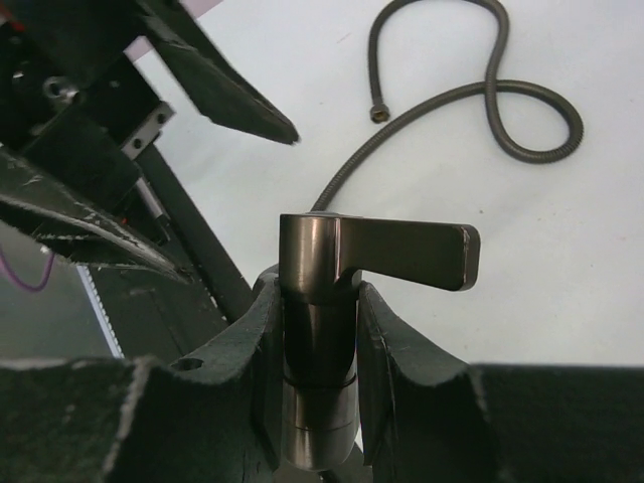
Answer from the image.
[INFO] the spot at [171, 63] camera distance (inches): 7.7
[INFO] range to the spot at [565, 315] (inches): 14.3
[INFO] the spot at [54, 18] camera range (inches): 6.6
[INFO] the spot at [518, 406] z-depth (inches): 1.2
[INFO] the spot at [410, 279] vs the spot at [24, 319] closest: spot at [410, 279]
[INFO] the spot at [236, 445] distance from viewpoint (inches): 2.5
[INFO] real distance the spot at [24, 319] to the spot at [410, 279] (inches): 22.0
